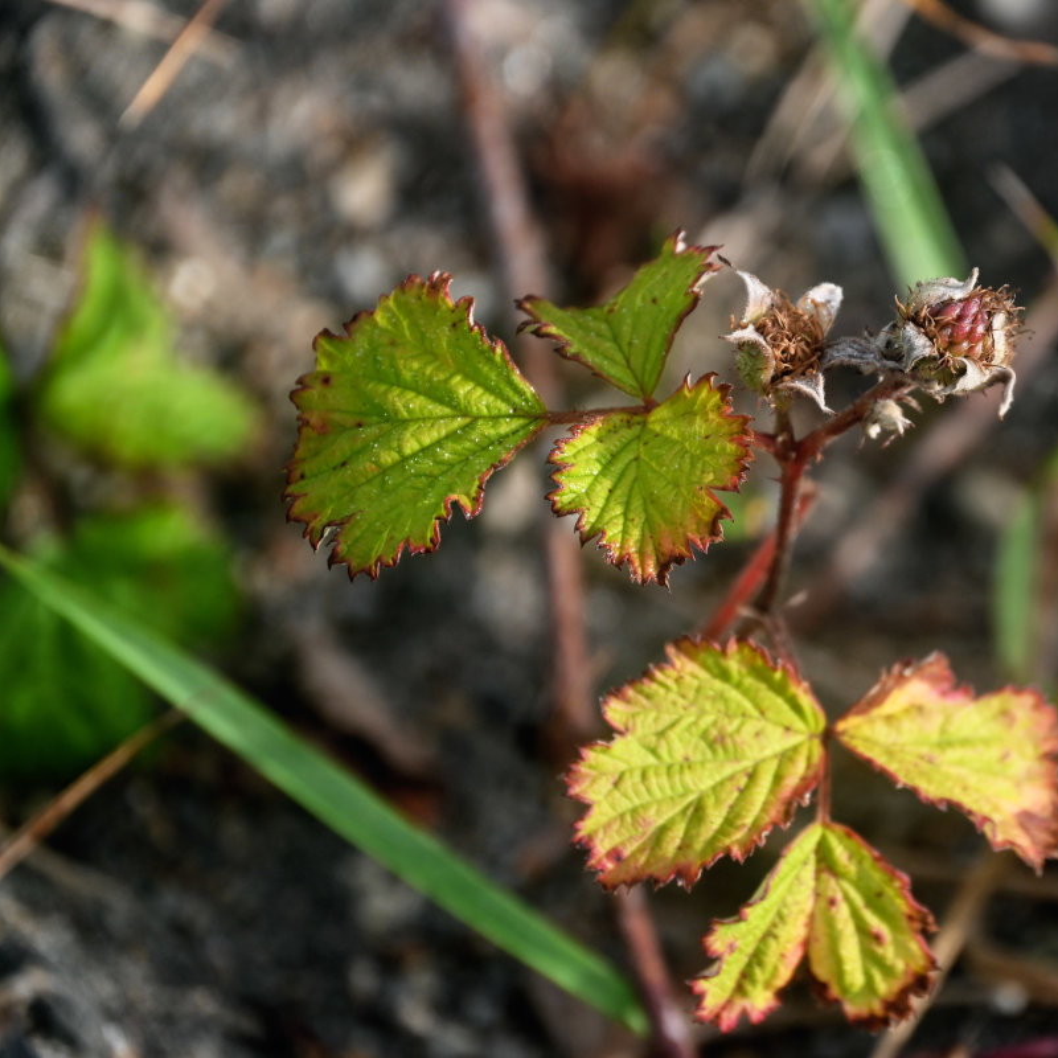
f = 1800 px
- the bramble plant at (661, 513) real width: 3 in
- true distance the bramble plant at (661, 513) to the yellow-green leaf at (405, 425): 1 in
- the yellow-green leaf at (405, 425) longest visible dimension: 1 in
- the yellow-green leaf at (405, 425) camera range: 7 in
